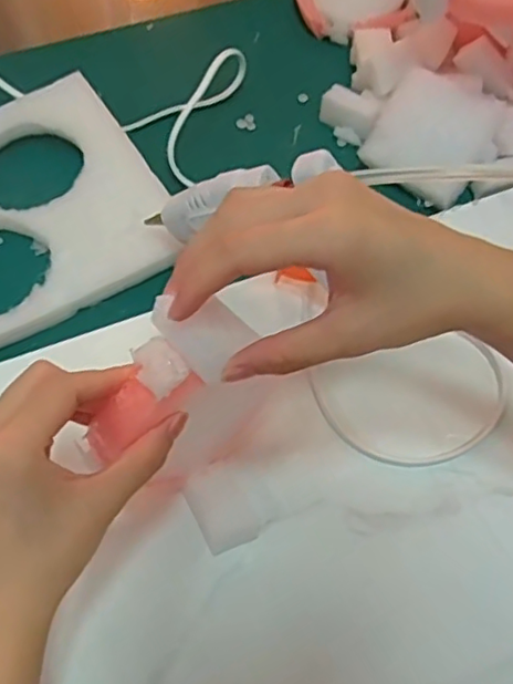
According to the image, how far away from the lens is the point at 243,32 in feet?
1.92

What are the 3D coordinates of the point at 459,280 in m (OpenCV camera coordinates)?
(0.076, -0.022, 0.248)

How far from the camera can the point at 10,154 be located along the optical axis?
0.49 m

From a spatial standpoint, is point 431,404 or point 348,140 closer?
point 431,404

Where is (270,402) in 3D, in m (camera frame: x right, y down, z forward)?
(0.008, 0.034, 0.365)

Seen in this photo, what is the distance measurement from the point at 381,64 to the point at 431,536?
34.4 cm

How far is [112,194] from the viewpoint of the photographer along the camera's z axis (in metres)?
0.46

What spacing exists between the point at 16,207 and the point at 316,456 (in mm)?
267

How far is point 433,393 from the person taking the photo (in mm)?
389

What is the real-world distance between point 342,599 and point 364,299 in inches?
6.89

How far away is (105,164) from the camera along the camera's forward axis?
0.47 m

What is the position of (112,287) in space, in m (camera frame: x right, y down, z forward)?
(-0.091, -0.033, 0.431)

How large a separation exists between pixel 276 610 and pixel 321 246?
198 millimetres

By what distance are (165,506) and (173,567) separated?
0.03m

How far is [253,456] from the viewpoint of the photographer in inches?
14.03

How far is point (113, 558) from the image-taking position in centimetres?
33.3

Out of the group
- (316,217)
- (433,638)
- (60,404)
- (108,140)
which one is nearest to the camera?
(316,217)

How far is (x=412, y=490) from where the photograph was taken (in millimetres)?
354

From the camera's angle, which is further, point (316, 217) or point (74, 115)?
point (74, 115)

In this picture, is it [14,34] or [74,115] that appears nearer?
[74,115]

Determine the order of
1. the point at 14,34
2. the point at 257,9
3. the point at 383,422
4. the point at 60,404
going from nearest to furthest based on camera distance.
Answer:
the point at 60,404 < the point at 383,422 < the point at 257,9 < the point at 14,34

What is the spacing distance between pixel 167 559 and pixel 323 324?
164 millimetres

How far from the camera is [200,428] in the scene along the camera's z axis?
35.5 centimetres
